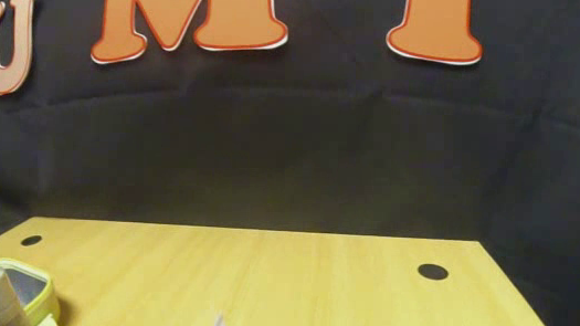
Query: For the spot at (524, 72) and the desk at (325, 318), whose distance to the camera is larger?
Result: The spot at (524, 72)
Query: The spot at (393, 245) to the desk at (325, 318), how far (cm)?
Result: Approximately 25.8cm
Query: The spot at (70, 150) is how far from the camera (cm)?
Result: Approximately 64.8cm
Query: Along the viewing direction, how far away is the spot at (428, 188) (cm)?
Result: Approximately 60.4cm
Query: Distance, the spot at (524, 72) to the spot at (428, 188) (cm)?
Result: Approximately 30.7cm
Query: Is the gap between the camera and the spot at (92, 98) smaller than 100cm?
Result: Yes
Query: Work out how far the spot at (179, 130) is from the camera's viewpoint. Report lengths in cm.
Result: Approximately 61.1cm
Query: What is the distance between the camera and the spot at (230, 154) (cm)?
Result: Approximately 62.0cm
